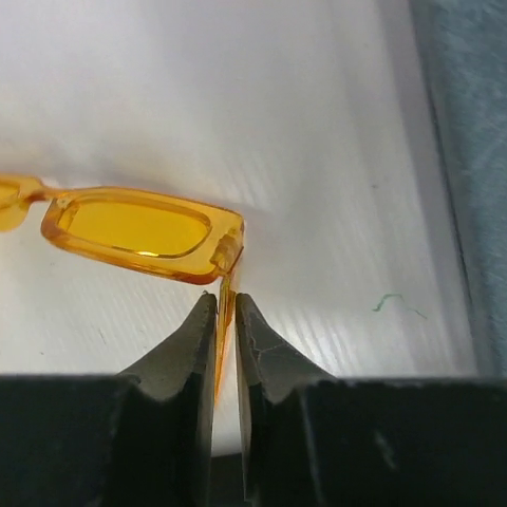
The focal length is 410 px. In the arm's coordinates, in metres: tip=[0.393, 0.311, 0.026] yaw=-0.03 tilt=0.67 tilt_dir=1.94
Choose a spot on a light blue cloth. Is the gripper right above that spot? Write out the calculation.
Light blue cloth: pixel (495, 53)
Spot straight below the gripper: (235, 289)
Error right in the picture ≈ 0.070 m
Error up in the picture ≈ 0.075 m
Picture right, in the arm's axes = (cos(yaw), sin(yaw)) = (cos(-0.03), sin(-0.03)) = (1.000, -0.030)
Picture up, in the arm's axes = (-sin(yaw), cos(yaw)) = (0.030, 1.000)
Move = error right × picture right + error up × picture up = 0.070 × (1.000, -0.030) + 0.075 × (0.030, 1.000) = (0.072, 0.073) m
Goal = tip + move = (0.393, 0.311) + (0.072, 0.073) = (0.465, 0.384) m
Distance to move = √(0.072² + 0.073²) = 0.103 m
Lined up (within 0.02 m)? 0.103 ≥ 0.02, so no
